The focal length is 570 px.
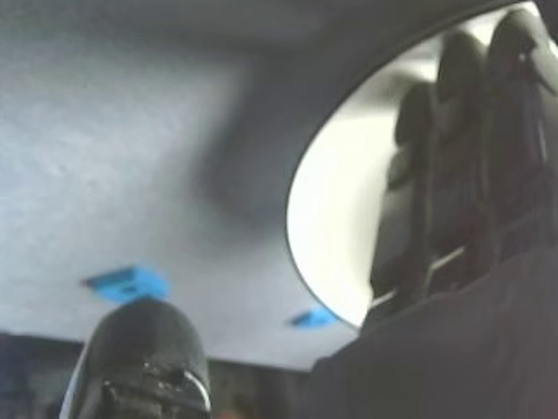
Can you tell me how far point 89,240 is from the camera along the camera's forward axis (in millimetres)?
273

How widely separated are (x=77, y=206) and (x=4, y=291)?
0.090 m

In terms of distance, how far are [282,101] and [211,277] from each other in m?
0.173

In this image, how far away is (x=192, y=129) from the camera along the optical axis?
210 millimetres

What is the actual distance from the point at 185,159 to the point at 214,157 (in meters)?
0.011

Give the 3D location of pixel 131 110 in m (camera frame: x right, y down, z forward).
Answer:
(-0.046, -0.032, 0.195)

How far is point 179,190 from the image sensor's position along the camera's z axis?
0.247m

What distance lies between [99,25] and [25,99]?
38 millimetres

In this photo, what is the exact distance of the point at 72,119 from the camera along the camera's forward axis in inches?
7.70

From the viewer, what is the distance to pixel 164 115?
20.1cm

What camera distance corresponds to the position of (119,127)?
0.202 m

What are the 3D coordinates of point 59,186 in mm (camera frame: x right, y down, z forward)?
(-77, -8, 229)

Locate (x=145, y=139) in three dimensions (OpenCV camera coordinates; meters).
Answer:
(-0.045, -0.024, 0.211)

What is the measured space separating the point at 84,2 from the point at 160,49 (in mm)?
24

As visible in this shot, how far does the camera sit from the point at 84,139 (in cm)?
20.6

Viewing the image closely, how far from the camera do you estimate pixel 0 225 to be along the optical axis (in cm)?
24.8

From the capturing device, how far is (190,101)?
195 millimetres
